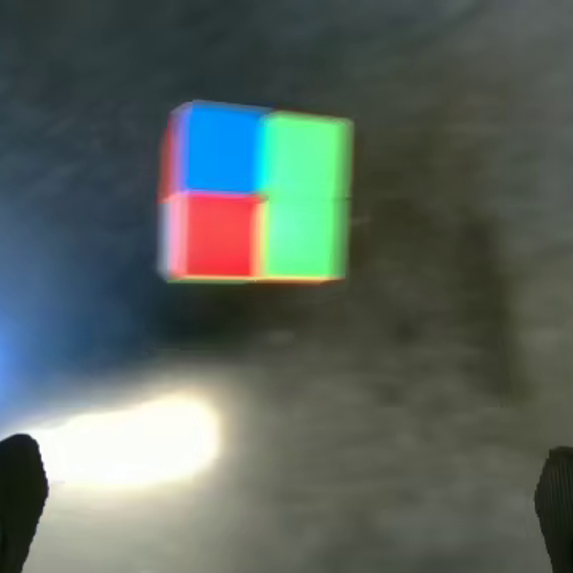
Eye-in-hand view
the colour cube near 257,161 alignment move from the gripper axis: 12 millimeters left; 35 millimeters up
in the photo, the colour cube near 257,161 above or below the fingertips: above
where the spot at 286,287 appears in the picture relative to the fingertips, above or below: above
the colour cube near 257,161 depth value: 153 millimeters
